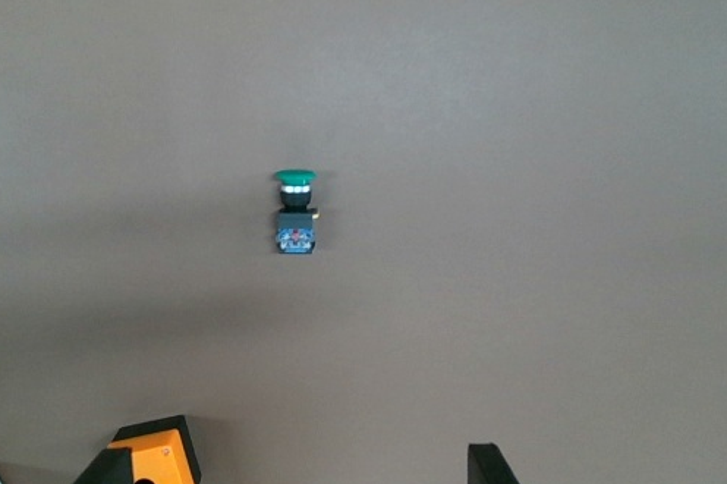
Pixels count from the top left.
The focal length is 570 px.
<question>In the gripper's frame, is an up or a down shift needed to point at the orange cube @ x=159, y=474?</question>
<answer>down</answer>
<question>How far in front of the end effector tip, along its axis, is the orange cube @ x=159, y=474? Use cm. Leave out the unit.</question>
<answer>36.1</answer>
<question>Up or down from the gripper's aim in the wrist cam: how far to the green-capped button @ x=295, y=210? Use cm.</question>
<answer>5.2 up</answer>
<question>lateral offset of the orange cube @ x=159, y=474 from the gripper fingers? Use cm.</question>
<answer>15.9 to the left</answer>
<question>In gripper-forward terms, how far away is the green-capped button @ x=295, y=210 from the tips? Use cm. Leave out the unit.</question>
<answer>39.3</answer>
